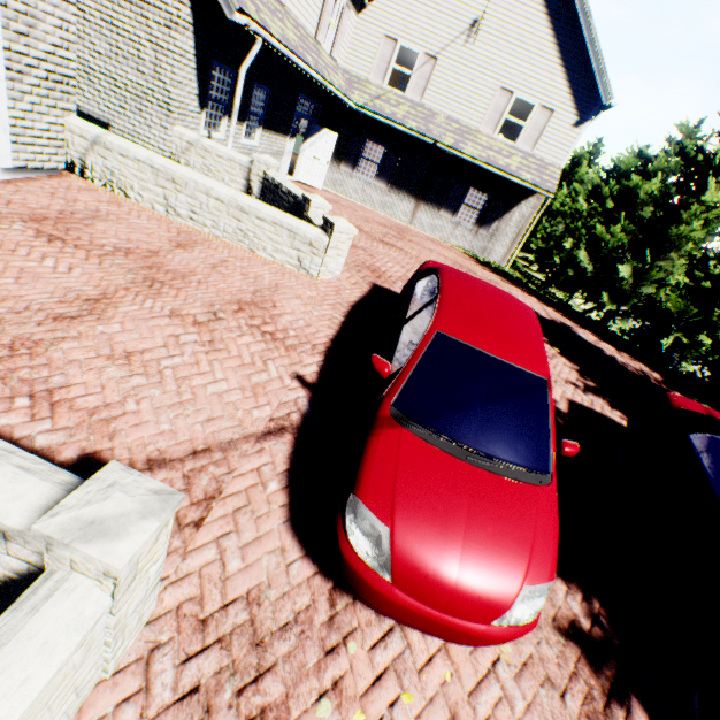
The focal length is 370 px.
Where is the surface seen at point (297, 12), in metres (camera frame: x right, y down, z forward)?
(-1.82, -10.10, 10.73)

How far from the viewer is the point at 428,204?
16801 millimetres

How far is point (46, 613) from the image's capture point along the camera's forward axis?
1.66 m

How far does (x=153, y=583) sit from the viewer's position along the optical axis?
2311mm

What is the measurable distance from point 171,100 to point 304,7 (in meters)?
6.20

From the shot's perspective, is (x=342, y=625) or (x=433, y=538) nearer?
(x=433, y=538)

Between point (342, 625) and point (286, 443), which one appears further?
point (286, 443)

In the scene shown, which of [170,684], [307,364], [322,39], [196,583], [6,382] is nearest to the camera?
[170,684]

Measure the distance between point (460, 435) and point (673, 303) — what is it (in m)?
14.3

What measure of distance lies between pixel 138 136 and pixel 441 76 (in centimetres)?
1216

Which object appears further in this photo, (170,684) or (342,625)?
(342,625)

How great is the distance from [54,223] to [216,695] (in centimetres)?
602

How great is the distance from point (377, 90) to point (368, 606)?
58.9ft

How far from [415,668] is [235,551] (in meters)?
1.69

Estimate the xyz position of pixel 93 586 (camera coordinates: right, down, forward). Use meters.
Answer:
(-1.30, 1.11, 1.81)

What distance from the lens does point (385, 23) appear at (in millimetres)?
14452

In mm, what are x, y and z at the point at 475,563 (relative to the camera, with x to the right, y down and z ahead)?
(843, 1479, 2669)

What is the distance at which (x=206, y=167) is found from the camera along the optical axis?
27.9 feet

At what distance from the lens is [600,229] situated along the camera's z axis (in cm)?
2159

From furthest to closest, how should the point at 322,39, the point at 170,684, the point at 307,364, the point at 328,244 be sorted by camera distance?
the point at 322,39 → the point at 328,244 → the point at 307,364 → the point at 170,684

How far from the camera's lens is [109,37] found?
7.72m

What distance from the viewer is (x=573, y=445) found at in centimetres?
359

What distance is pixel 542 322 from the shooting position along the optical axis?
976 centimetres
